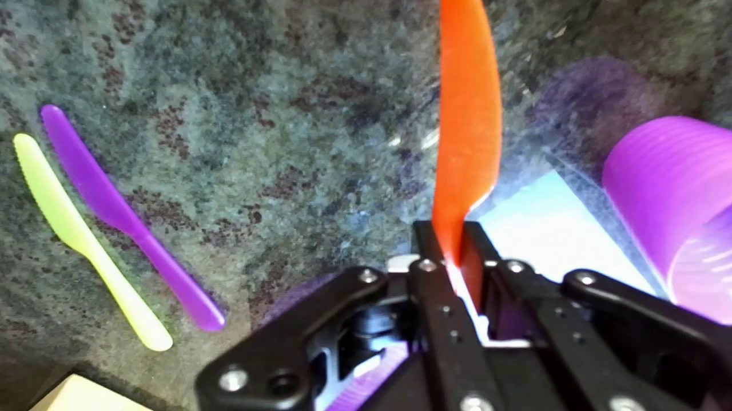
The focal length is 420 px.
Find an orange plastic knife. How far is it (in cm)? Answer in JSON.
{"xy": [468, 103], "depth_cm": 14.6}
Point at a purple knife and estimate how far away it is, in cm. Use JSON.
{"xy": [134, 226], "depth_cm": 25.5}
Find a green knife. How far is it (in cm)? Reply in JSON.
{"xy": [80, 239], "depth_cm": 26.1}
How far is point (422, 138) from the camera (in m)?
0.228
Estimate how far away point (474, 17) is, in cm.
13.6
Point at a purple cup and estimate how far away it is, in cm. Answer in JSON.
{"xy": [646, 188], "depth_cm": 19.2}
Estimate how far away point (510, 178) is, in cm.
24.1
